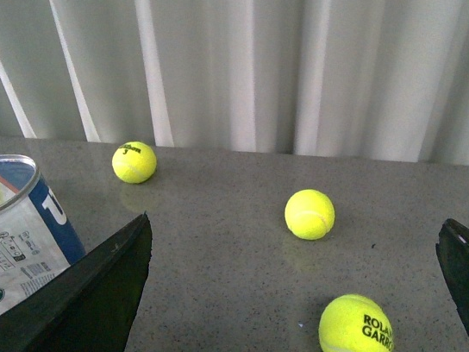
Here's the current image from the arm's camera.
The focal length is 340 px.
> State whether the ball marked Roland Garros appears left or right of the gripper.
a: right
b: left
a
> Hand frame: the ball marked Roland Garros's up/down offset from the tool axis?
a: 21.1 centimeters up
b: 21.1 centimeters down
b
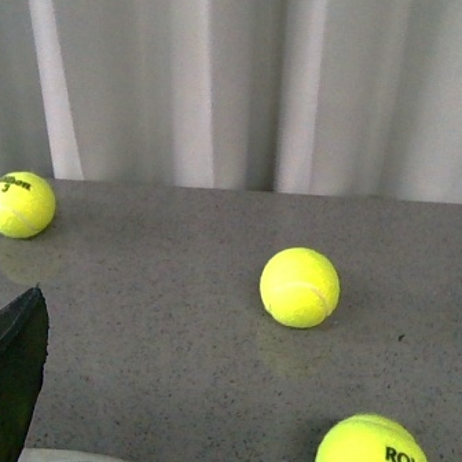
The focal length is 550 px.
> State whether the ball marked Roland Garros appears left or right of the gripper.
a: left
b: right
b
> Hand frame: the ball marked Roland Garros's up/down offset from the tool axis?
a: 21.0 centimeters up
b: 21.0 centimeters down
b
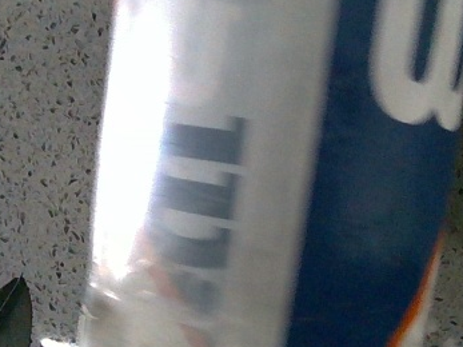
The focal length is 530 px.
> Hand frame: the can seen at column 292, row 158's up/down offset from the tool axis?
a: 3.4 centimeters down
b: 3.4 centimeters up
b
